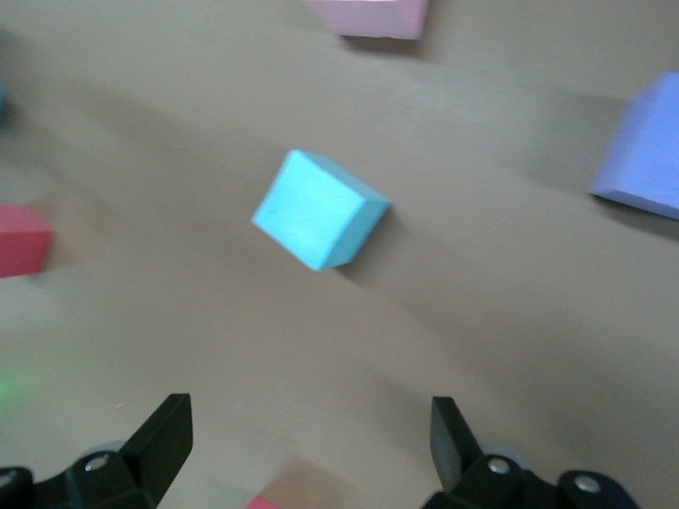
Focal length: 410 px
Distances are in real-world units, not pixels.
Kindly provide the distance between the point at column 57, row 222 and the point at column 219, row 478. Answer: 13.2 inches.
Which one is more in the foreground, the point at column 23, row 327 or the point at column 262, row 373? Answer: The point at column 262, row 373.
Tell me how far into the scene the point at column 219, row 478 sits, measured from the camera. Answer: 15.9 inches.
Given 30 inches, is the point at column 145, row 59 nearer the camera than that? Answer: Yep.
Between the point at column 262, row 373 and the point at column 145, row 59, how far is it? Answer: 12.6 inches.
